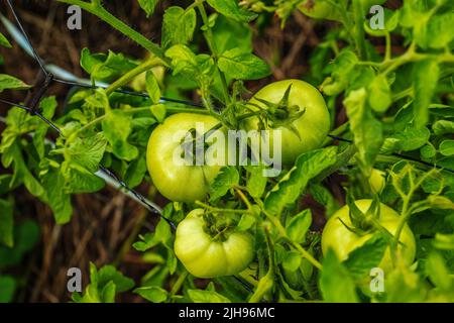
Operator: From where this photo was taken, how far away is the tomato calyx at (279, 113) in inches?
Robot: 33.2 in.
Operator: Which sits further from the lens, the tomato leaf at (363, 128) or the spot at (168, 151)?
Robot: The spot at (168, 151).
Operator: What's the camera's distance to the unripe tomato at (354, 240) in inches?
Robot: 31.8 in.
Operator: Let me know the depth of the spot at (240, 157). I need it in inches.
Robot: 33.8 in.
